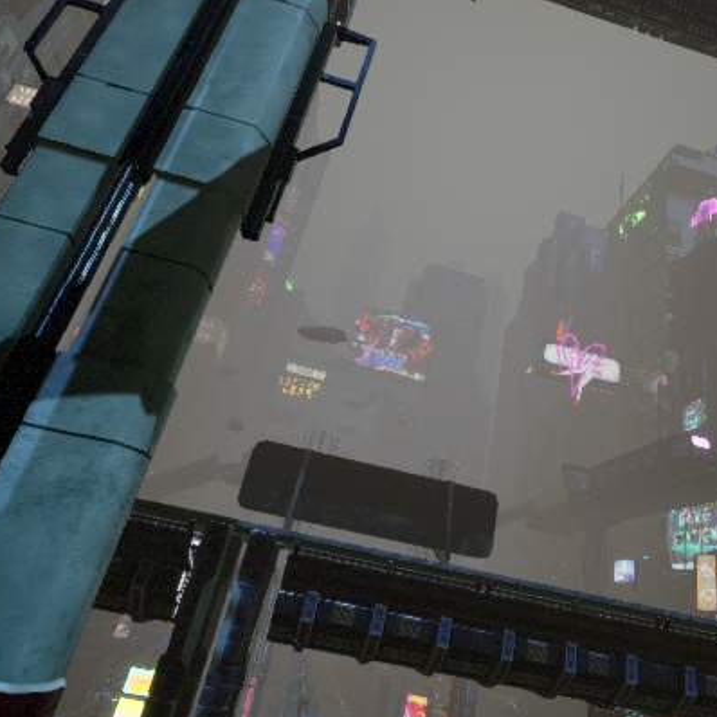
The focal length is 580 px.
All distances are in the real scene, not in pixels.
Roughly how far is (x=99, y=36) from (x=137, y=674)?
12.4 metres

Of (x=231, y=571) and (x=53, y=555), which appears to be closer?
(x=53, y=555)

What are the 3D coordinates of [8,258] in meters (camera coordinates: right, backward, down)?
(-3.11, -5.72, -0.93)

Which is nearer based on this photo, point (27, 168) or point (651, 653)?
point (27, 168)

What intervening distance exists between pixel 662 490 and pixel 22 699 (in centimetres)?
4838

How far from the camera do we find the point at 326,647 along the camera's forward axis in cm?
1204

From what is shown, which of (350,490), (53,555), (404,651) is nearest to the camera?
(53,555)

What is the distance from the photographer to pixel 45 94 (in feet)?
22.0

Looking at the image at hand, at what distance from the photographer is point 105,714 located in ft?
160

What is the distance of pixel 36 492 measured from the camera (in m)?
4.99

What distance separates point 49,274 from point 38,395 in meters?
1.20

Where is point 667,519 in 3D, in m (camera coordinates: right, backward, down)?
(32.90, -57.78, 17.08)

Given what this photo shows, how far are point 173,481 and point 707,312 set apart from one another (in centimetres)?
6097

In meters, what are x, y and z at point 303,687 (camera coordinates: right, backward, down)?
(-3.31, -41.37, 22.25)

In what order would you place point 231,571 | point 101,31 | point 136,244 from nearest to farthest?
point 136,244, point 101,31, point 231,571

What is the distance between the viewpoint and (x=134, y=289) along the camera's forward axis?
18.7 ft

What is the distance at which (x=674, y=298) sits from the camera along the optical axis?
66.5 meters

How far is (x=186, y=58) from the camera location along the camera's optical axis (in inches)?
257

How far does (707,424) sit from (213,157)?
59785mm

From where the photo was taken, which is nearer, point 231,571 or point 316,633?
point 316,633

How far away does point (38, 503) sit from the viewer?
4961mm

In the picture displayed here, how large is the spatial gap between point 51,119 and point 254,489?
1315 centimetres

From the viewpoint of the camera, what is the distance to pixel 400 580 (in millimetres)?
11669
